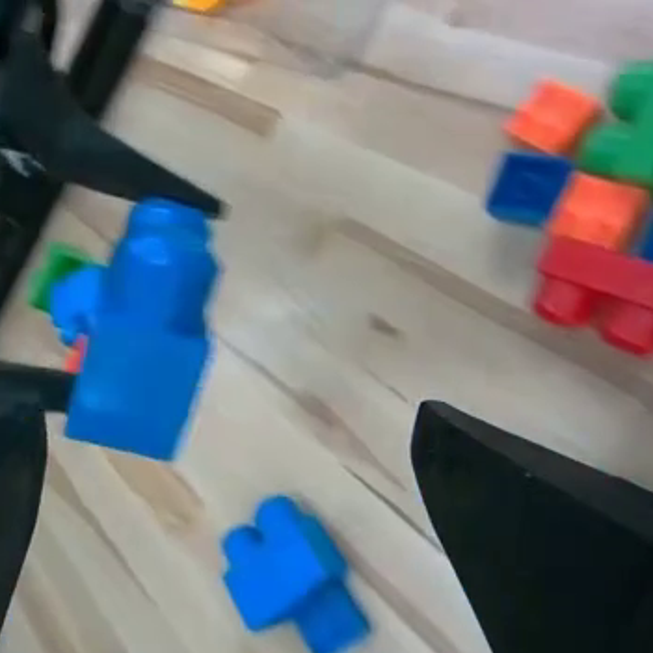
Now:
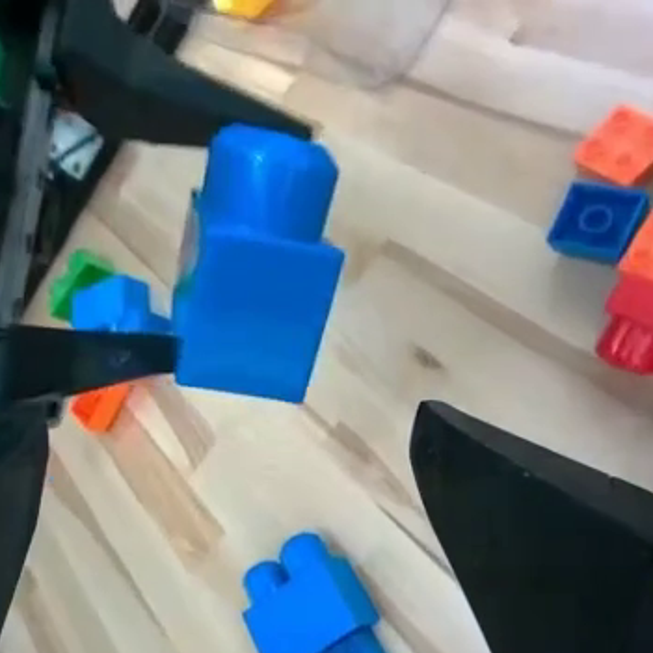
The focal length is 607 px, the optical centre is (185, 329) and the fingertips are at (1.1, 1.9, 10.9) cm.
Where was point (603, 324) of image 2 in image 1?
[537, 284]
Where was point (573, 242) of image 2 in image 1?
[507, 209]
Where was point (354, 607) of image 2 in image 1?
[324, 561]
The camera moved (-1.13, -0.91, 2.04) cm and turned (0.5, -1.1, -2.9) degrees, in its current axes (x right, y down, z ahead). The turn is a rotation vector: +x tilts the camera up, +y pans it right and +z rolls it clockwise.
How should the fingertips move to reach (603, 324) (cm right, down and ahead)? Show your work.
In image 1: (537, 284)
Lens distortion: small
With the camera's turn undone = (537, 284) rotated by (-0.5, 1.1, 2.9) degrees = (554, 307)
Disparity in x = 554 − 603 = -49 px
Pixels from centre = 554 − 185 = 369 px
Depth = (focal length × move right − pixels from centre × move ahead) ÷ disparity = (607 × (-1.13) − 369 × 2.04) ÷ (-49) = (-685.91 − 752.76) ÷ (-49) = -1438.67 ÷ (-49) = 29.4 cm
Right of the camera ≈ 20.5 cm
Down from the camera ≈ -0.3 cm
Offset = (right, down, depth) − fingertips = (20.5, -0.3, 29.4) − (1.1, 1.9, 10.9) = (19.4, -2.2, 18.5) cm
Would closing now pinch that exact spot? no
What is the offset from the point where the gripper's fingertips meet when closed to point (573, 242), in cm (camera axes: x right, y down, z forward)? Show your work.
In image 1: (507, 209)
Lens distortion: small
With the camera's turn undone = (507, 209) rotated by (-0.5, 1.1, 2.9) degrees = (527, 230)
Disparity in x = 527 − 573 = -46 px
Pixels from centre = 527 − 185 = 342 px
Depth = (focal length × move right − pixels from centre × move ahead) ÷ disparity = (607 × (-1.13) − 342 × 2.04) ÷ (-46) = (-685.91 − 697.68) ÷ (-46) = -1383.59 ÷ (-46) = 30.1 cm
Right of the camera ≈ 19.6 cm
Down from the camera ≈ -4.4 cm
Offset = (right, down, depth) − fingertips = (19.6, -4.4, 30.1) − (1.1, 1.9, 10.9) = (18.5, -6.3, 19.2) cm
Would closing now pinch that exact spot? no
